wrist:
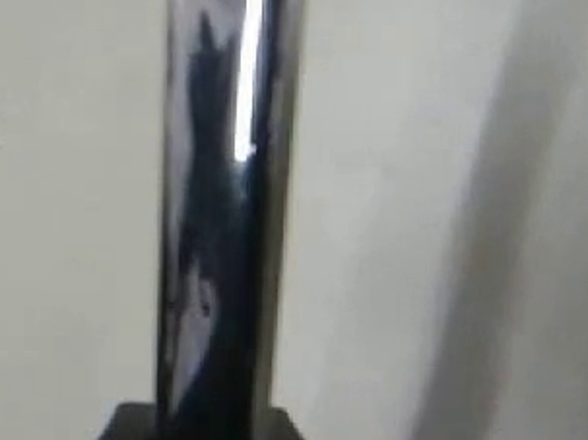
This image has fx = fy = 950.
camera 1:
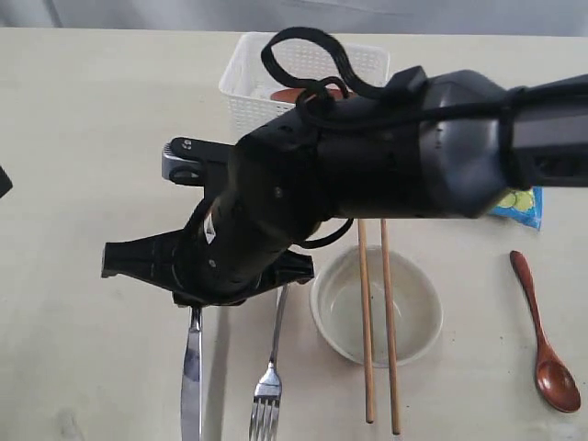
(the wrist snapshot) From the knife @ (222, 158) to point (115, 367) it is twelve centimetres.
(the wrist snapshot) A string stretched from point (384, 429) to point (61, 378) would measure seven centimetres.
